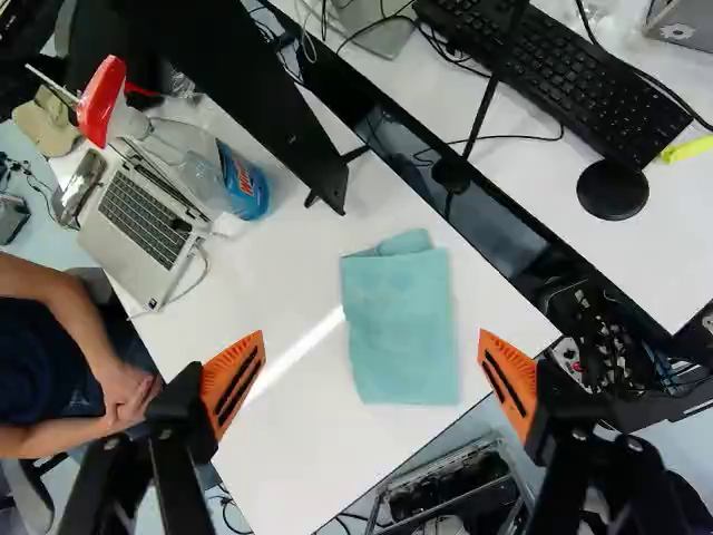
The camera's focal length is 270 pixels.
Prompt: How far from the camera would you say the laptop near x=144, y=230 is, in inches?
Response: 22.4

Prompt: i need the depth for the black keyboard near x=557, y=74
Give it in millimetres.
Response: 383

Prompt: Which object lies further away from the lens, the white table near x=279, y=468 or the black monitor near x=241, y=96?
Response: white table

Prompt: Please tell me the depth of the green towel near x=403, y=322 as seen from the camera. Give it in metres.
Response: 0.411

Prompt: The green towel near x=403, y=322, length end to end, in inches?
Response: 10.3

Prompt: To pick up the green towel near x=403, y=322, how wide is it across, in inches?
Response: 6.5

